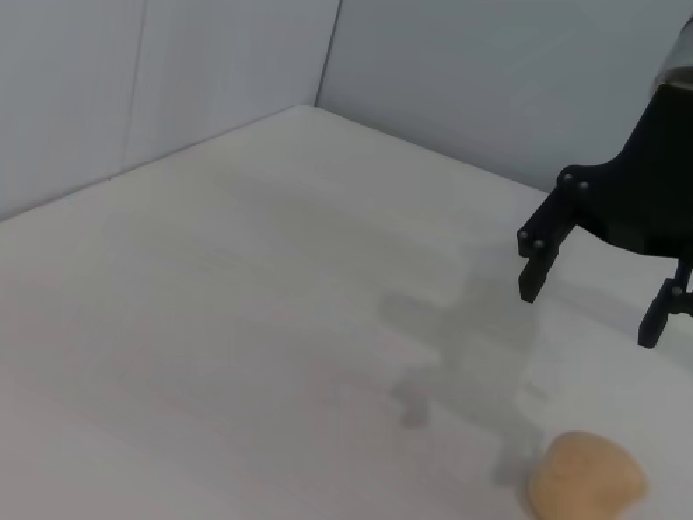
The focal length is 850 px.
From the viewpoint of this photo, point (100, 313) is 52.6 cm away.
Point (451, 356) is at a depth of 59.9 cm.
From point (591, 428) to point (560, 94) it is 48.5 cm.
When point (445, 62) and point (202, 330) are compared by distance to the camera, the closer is point (202, 330).
